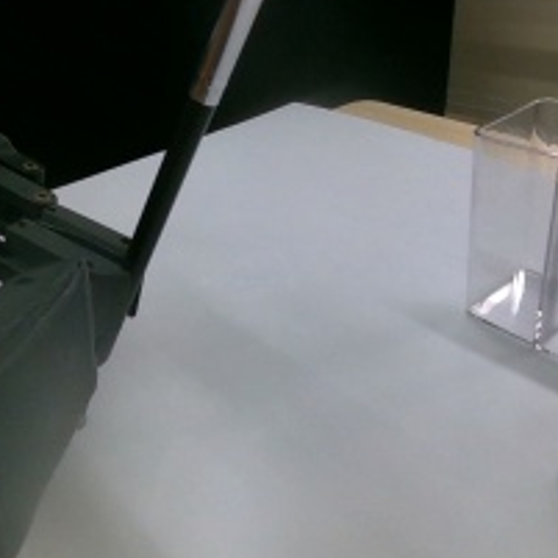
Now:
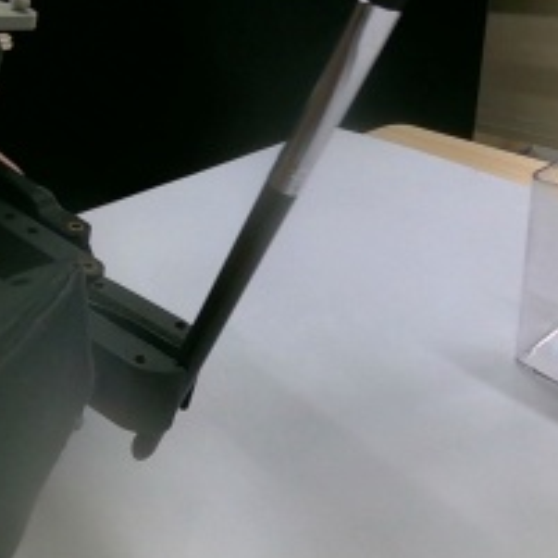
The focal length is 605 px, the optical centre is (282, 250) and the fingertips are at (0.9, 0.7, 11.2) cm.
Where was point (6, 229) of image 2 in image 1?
out of view
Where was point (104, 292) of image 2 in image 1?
[57, 216]
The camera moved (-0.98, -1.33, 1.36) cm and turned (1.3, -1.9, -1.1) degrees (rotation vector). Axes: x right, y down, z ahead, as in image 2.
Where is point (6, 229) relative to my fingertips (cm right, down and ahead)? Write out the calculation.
Match in image 1: out of view, so can't triangulate
Estimated depth ≈ 18.1 cm
Right of the camera = (x - centre x) × depth / focal length = (6 - 282) × 18.1 / 605 = -8.3 cm
Down from the camera = (y - centre y) × depth / focal length = (229 - 250) × 18.1 / 605 = -0.6 cm
Offset = (right, down, depth) - fingertips = (-8.3, -0.6, 18.1) - (0.9, 0.7, 11.2) = (-9.2, -1.3, 6.9) cm
Would closing now pinch that exact spot? no
